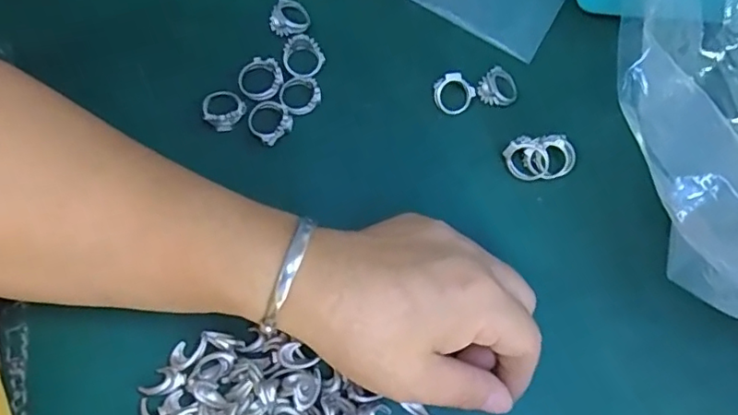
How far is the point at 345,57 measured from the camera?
317 mm

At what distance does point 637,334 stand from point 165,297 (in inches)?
9.04

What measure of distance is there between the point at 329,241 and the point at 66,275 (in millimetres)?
106

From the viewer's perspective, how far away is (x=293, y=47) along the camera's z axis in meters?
0.314

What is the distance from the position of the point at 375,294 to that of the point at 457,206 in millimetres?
103

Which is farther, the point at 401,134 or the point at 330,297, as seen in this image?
the point at 401,134

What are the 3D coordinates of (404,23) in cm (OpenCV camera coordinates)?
(2.0, -10.4, 32.2)

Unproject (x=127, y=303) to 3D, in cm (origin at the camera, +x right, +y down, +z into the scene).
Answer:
(-10.4, 4.2, 24.7)

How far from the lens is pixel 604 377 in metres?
0.288

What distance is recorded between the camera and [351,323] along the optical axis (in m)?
0.219

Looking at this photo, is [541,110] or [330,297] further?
[541,110]

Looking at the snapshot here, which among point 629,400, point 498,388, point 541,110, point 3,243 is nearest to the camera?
point 3,243

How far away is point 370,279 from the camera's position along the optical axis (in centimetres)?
22.5

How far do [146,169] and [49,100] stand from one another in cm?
5.2

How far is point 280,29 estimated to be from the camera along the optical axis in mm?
316

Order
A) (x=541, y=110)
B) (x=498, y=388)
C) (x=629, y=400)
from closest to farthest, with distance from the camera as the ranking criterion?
1. (x=498, y=388)
2. (x=629, y=400)
3. (x=541, y=110)

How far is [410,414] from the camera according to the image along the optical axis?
0.269 metres

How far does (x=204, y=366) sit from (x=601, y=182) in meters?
0.225

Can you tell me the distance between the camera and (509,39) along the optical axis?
32.6 cm

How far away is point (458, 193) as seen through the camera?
309 mm

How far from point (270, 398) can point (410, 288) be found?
0.086 meters

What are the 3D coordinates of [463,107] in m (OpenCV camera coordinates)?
(0.052, -0.055, 0.316)

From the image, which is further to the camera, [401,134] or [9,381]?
[401,134]
